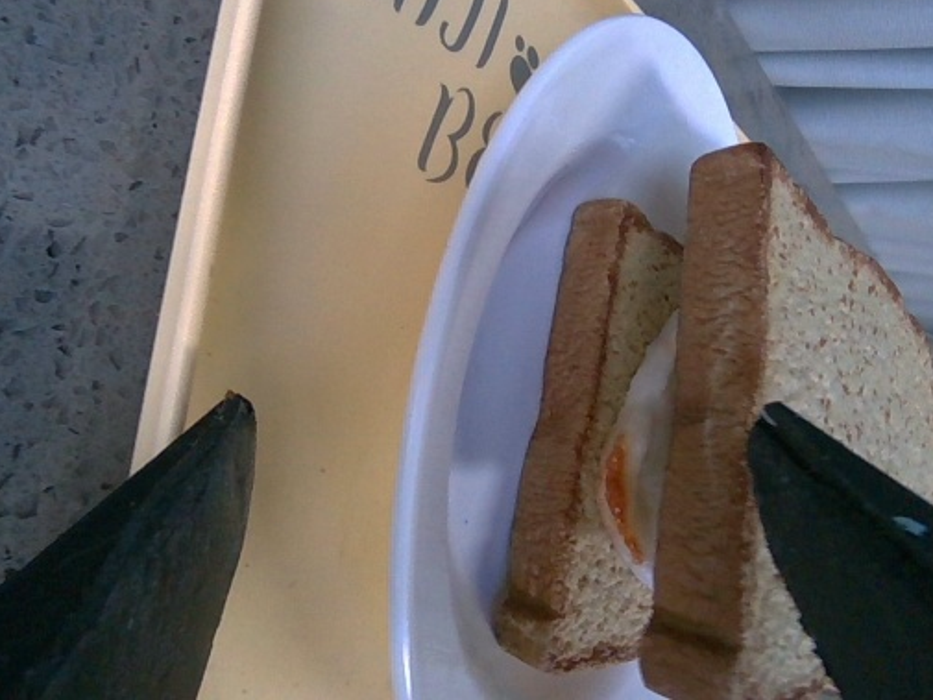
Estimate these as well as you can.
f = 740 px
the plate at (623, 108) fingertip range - 102mm
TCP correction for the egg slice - 40mm right / 57mm down
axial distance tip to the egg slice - 53mm
